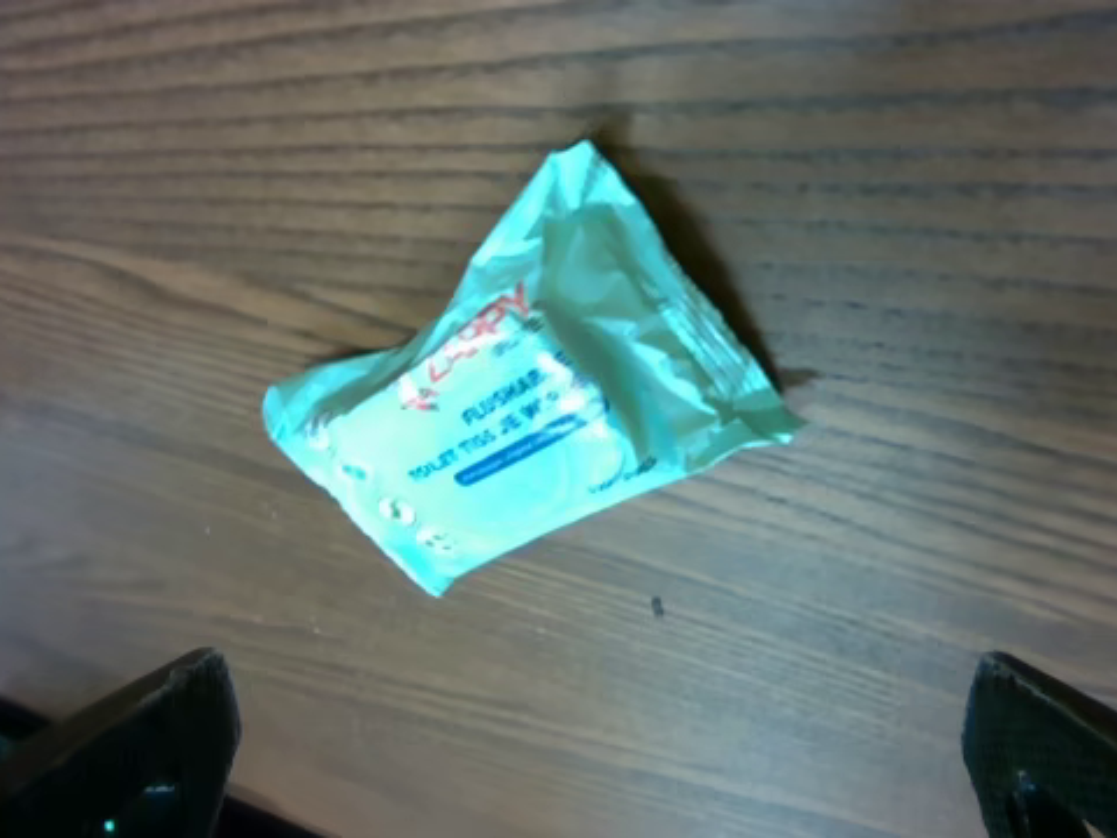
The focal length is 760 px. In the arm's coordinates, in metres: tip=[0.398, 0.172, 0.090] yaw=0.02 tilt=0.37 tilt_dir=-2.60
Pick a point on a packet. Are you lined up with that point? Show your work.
Packet: at (580, 387)
Spot straight below the gripper: (729, 358)
Offset right in the picture ~ -0.027 m
Offset up in the picture ~ -0.001 m
Picture right, in the arm's axes = (cos(yaw), sin(yaw)) = (cos(0.02), sin(0.02)) = (1.000, 0.020)
Picture up, in the arm's axes = (-sin(yaw), cos(yaw)) = (-0.020, 1.000)
Move = offset right * picture right + offset up * picture up = -0.027 * (1.000, 0.020) + (-0.001) * (-0.020, 1.000) = (-0.027, -0.002) m
Goal = tip + move = (0.398, 0.172) + (-0.027, -0.002) = (0.371, 0.170) m
Distance to move = sqrt((-0.027)**2 + (-0.002)**2) = 0.027 m
Lined up (within 0.02 m)? 0.027 >= 0.02, so no
